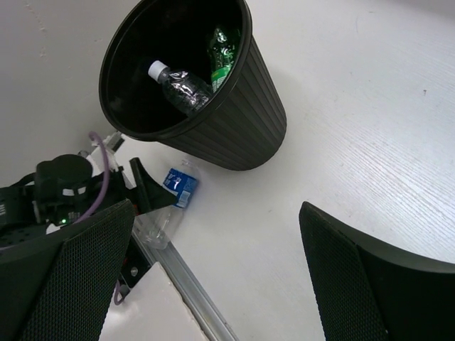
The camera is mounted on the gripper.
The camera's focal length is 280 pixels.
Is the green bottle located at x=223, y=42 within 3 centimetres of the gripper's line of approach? no
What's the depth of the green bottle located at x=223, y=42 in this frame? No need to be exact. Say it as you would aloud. forty-one centimetres
